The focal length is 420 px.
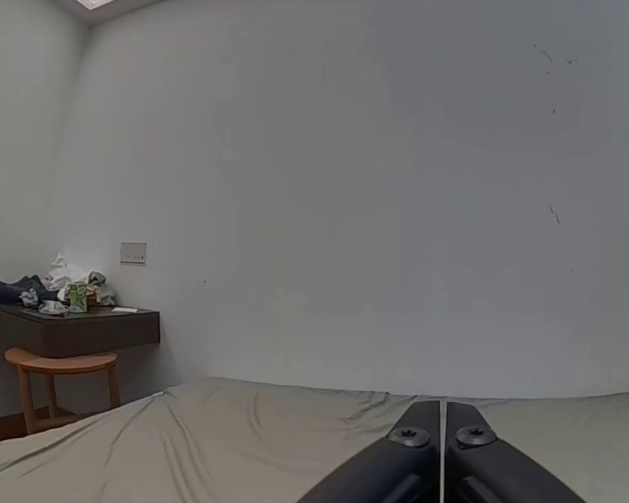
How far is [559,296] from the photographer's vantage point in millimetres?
1230

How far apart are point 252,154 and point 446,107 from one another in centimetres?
79.9

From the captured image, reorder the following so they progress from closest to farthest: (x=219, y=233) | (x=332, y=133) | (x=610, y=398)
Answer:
(x=610, y=398)
(x=332, y=133)
(x=219, y=233)

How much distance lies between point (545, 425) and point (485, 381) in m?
0.337

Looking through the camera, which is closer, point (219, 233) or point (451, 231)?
point (451, 231)

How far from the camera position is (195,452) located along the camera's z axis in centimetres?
95.6

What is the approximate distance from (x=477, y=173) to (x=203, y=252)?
1147 millimetres

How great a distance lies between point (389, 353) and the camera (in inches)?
56.90

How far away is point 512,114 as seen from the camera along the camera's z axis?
4.333 feet

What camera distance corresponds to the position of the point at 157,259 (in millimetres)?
1854

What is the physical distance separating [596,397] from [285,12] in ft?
6.609

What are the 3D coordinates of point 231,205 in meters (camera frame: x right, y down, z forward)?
(-0.348, -0.182, 1.719)

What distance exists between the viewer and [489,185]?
1341mm

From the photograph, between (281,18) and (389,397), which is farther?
(281,18)

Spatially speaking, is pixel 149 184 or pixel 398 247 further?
pixel 149 184

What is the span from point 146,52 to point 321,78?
1.092 metres

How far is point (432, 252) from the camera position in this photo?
55.36 inches

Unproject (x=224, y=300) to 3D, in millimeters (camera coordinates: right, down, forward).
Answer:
(-373, 198, 1707)

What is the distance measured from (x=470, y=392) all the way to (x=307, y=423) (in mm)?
578

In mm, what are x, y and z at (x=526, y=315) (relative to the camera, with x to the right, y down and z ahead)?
(704, 231, 1271)

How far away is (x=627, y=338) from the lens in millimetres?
1126

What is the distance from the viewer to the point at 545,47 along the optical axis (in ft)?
4.206

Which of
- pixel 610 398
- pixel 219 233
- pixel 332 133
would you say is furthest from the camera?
pixel 219 233
